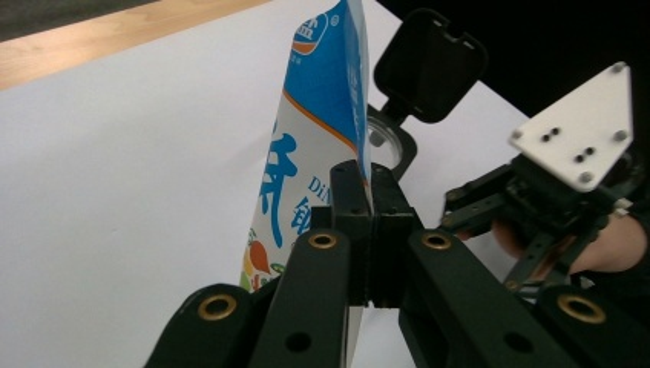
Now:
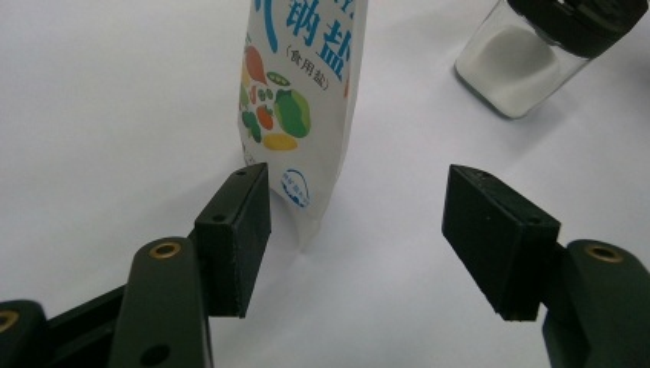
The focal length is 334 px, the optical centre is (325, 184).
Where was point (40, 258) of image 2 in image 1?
out of view
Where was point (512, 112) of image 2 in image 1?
hidden
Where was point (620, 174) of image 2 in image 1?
hidden
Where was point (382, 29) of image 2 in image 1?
[228, 156]
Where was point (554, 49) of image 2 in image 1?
hidden
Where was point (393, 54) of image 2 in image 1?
[237, 182]
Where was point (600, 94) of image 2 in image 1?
[424, 179]
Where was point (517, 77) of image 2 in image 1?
hidden
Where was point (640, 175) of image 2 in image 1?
hidden
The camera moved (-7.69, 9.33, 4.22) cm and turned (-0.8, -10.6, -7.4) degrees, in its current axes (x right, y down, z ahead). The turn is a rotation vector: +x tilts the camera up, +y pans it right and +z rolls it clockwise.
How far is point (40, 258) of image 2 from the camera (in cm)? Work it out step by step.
Match in image 1: out of view, so can't triangulate
Depth ≈ 14.6 cm
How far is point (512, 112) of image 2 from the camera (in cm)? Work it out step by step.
Match in image 1: hidden, so can't triangulate
Depth ≈ 25.4 cm
